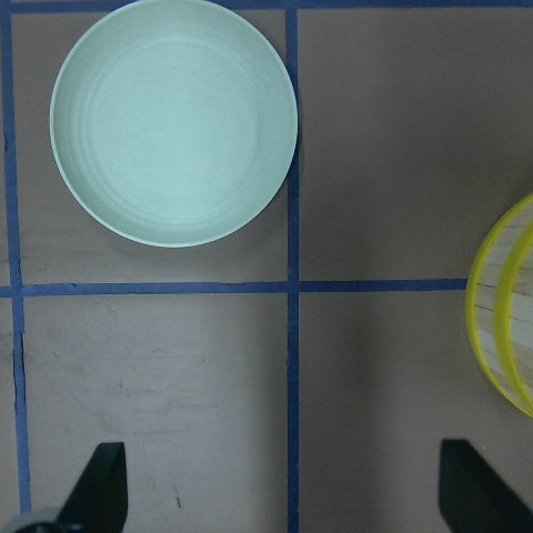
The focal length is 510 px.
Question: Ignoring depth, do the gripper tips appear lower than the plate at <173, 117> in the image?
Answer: yes

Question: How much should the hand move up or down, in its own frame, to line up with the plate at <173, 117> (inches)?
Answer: up by 6.1

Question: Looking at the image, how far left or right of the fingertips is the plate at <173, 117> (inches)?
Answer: left by 2.7

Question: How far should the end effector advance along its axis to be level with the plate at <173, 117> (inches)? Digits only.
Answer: 11.6

